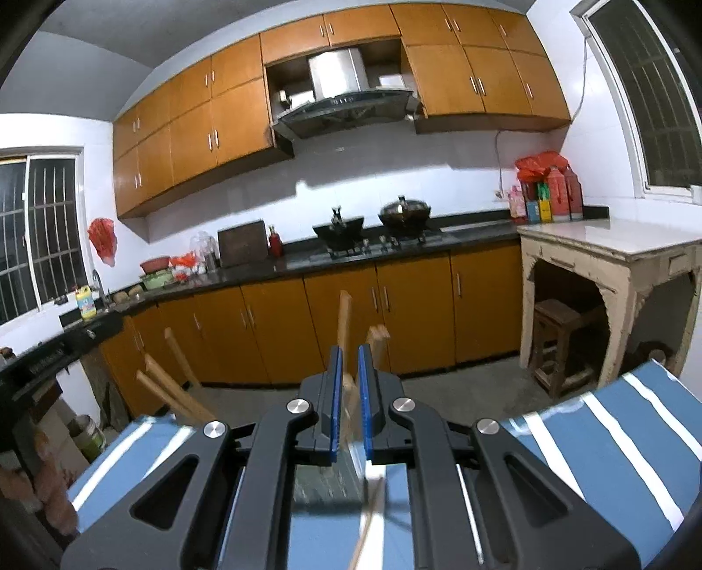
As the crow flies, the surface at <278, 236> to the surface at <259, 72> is 1.21m.
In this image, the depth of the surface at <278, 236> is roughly 1.91m.
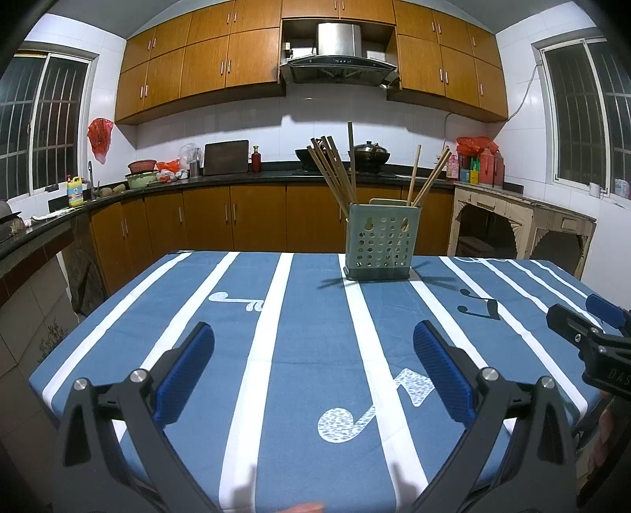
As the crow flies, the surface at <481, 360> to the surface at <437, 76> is 2.07m.
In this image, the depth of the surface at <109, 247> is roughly 1.16m.
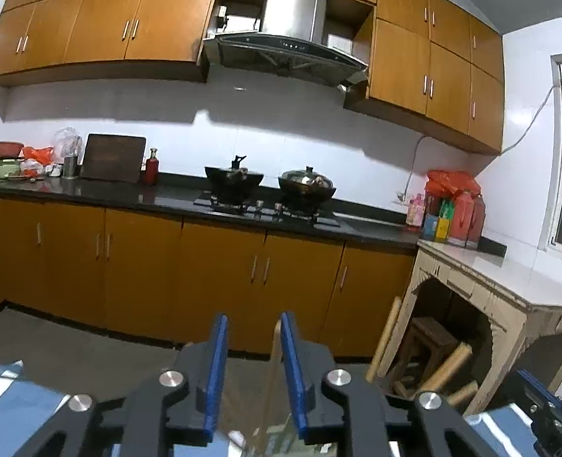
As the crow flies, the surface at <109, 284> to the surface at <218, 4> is 1.70m.
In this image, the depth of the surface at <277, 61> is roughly 1.51m.
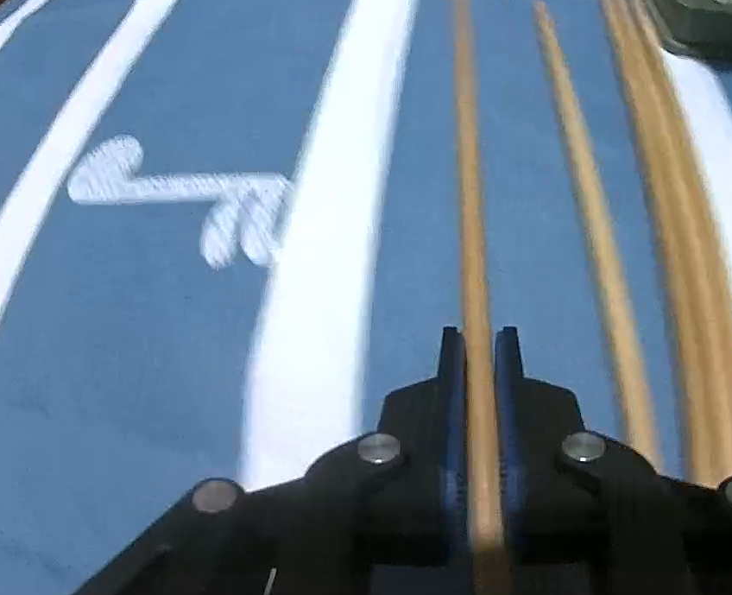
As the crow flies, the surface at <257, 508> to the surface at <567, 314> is 0.10m.
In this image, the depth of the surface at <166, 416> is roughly 0.14m.
